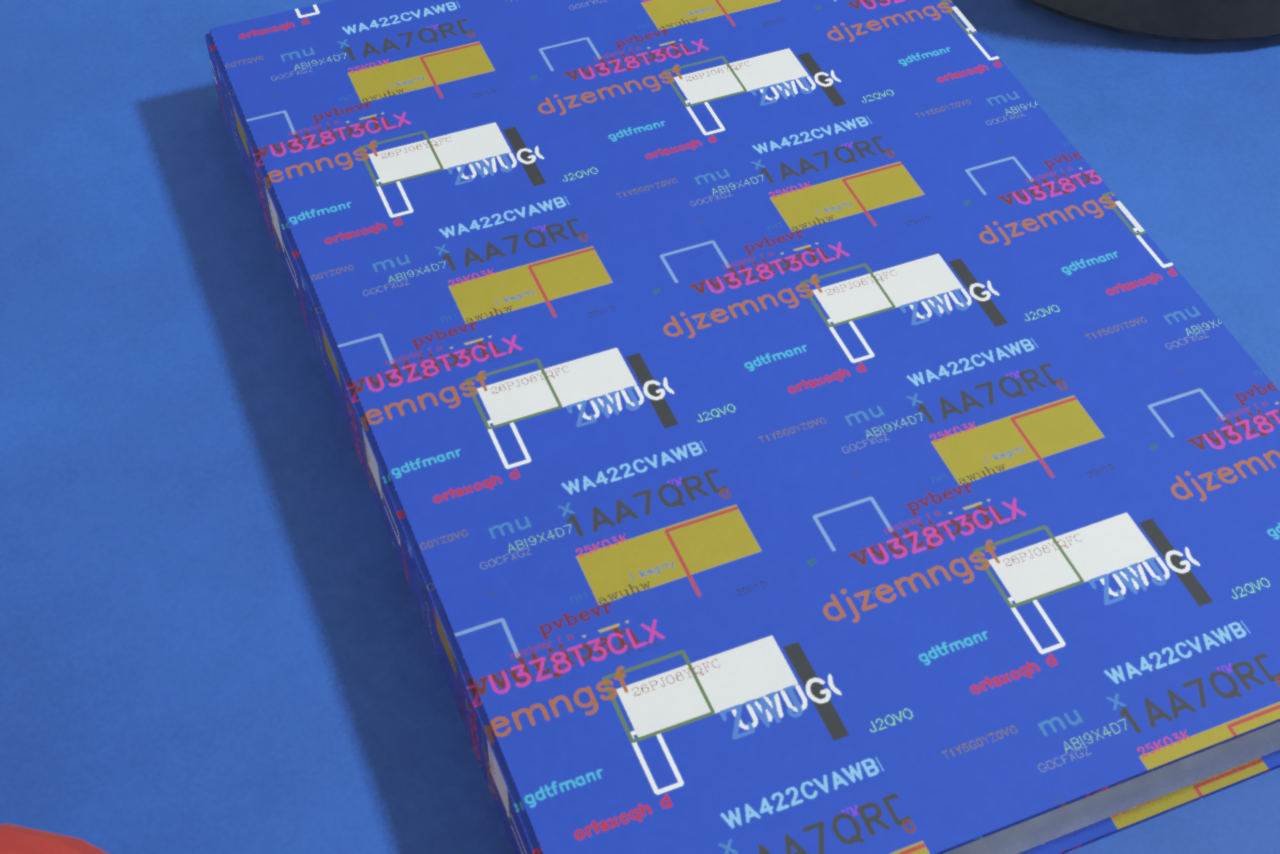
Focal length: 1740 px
### Give an estimate of the distance between the surface at (218, 85) and the surface at (565, 348). [centimeters] Number only.
9.8

### In the actual world, the surface at (436, 194) is how far from the surface at (577, 794)? [centimeters] Number only.
11.2

### So how far away from us is the surface at (755, 568) in this picture? [centimeters] Number only.
24.2

### Check if the surface at (30, 28) is closer to camera than the surface at (197, 597).
No.

